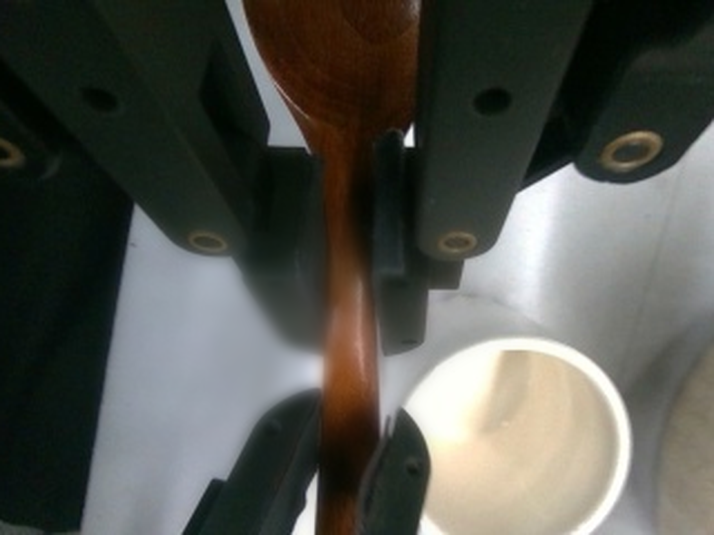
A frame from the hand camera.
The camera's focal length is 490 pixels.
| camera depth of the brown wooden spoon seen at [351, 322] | 0.09 m |
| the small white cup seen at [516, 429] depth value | 0.18 m |
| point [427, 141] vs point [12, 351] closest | Point [427, 141] |
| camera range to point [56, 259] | 0.20 m |
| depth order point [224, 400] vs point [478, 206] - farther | Point [224, 400] |
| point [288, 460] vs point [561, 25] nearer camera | Point [561, 25] |
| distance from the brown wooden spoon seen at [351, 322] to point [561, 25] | 0.06 m |
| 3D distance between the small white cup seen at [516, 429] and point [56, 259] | 0.19 m |
